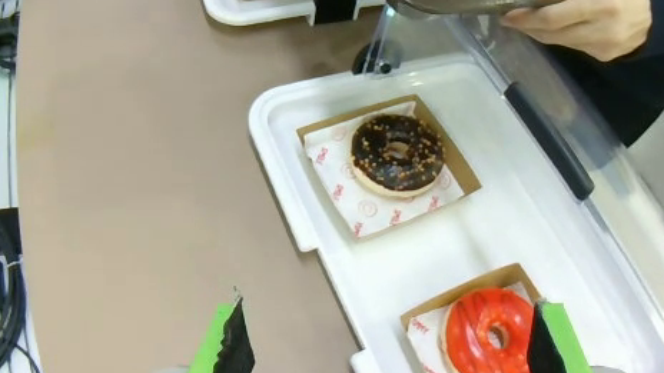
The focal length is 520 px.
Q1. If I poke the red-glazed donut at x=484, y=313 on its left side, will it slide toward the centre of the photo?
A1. no

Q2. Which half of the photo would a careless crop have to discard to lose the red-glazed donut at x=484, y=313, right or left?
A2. right

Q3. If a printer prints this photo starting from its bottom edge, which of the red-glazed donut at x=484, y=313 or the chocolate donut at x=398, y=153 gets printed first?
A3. the red-glazed donut

